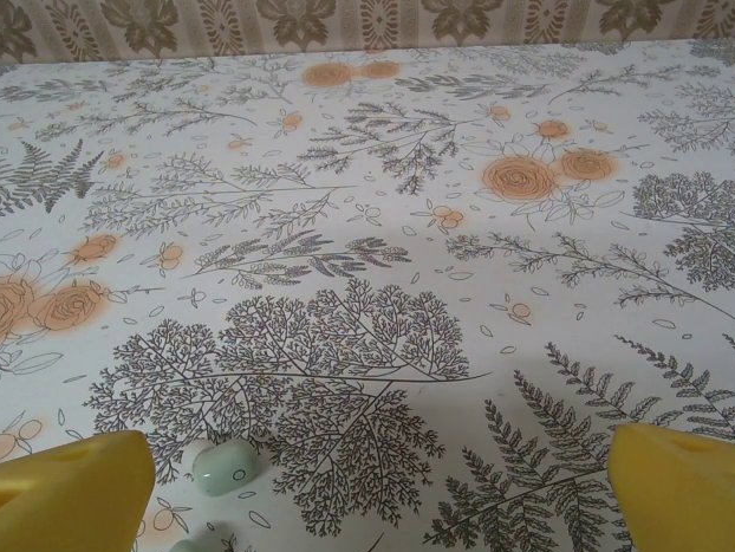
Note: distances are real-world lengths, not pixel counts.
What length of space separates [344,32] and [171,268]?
28.7 cm

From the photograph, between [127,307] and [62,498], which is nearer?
[62,498]

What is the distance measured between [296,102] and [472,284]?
202mm

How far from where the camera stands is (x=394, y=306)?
20.8 centimetres

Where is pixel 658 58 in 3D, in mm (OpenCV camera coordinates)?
(218, -163, 337)

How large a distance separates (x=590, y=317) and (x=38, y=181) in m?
0.329

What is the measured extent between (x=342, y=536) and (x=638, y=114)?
300 millimetres

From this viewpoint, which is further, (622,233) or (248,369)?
(622,233)

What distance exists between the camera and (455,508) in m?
0.152

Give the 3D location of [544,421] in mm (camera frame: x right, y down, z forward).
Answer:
(65, 54, 169)

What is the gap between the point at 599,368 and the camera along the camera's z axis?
180 millimetres

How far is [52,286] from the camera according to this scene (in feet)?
0.762

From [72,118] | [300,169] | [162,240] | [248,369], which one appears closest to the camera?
[248,369]

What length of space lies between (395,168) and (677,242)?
0.499ft

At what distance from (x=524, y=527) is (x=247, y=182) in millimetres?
224

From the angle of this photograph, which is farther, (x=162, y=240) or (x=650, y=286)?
(x=162, y=240)

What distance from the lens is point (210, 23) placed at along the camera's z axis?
0.412m

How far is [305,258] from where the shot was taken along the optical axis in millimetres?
231

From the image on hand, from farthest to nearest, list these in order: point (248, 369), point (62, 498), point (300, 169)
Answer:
point (300, 169) > point (248, 369) > point (62, 498)

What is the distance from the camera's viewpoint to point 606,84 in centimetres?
31.8

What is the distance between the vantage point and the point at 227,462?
0.508 feet

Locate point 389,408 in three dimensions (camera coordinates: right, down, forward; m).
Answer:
(0.008, 0.051, 0.177)

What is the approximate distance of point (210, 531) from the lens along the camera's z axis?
6.05 inches
